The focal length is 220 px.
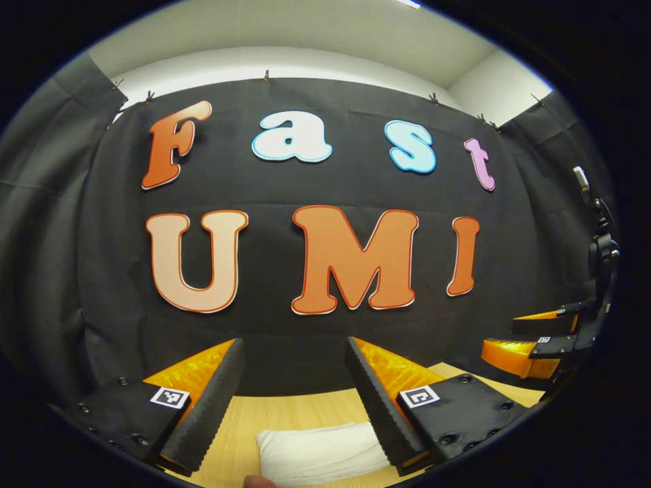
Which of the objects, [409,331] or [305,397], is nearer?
[305,397]

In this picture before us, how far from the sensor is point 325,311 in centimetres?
49.1

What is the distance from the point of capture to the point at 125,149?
0.387m

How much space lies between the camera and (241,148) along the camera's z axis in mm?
469

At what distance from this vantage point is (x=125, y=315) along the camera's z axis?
378 millimetres

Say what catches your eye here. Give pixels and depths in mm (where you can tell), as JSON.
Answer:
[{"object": "white trousers", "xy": [321, 451]}, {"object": "wooden table", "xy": [281, 413]}, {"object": "black cloth wall", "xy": [281, 366], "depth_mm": 478}]

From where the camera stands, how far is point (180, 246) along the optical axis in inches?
16.82

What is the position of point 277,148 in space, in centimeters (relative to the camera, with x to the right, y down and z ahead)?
(-11.3, -27.1, 48.4)

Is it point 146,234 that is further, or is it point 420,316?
point 420,316

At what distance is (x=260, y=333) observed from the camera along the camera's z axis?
0.463 m

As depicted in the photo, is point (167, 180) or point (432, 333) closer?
point (167, 180)

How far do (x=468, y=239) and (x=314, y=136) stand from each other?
0.579 metres

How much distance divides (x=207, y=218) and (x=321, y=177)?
0.296 metres

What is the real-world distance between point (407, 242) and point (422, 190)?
0.610 ft

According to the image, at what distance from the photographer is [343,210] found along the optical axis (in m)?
0.510

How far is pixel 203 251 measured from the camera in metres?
0.440

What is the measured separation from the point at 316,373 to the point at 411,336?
0.304 m

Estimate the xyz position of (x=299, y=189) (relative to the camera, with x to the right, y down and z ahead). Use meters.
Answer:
(-0.059, -0.147, 0.497)
